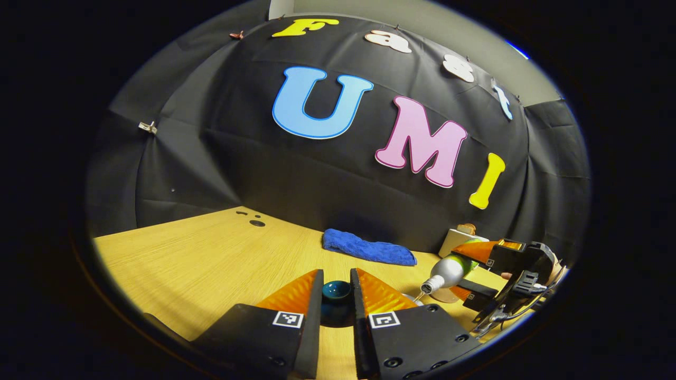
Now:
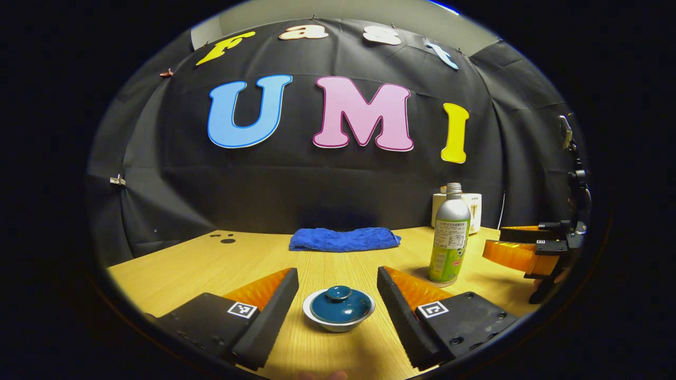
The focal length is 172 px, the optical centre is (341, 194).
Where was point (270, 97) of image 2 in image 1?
[347, 98]
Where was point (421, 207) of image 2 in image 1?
[437, 237]
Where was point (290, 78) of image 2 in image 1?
[371, 86]
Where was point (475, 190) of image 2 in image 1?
[483, 234]
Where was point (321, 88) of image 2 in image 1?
[396, 106]
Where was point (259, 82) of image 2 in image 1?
[340, 78]
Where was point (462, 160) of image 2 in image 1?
[484, 207]
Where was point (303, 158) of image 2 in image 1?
[360, 166]
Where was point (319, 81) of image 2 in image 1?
[396, 99]
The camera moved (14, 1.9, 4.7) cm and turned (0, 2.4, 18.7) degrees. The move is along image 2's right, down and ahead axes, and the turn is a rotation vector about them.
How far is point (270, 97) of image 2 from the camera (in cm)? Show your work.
In image 1: (347, 98)
Lens distortion: too large to triangulate
Depth by eye ≈ 51.9 cm
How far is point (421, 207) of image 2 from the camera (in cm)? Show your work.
In image 1: (437, 237)
Lens distortion: too large to triangulate
Depth by eye ≈ 70.0 cm
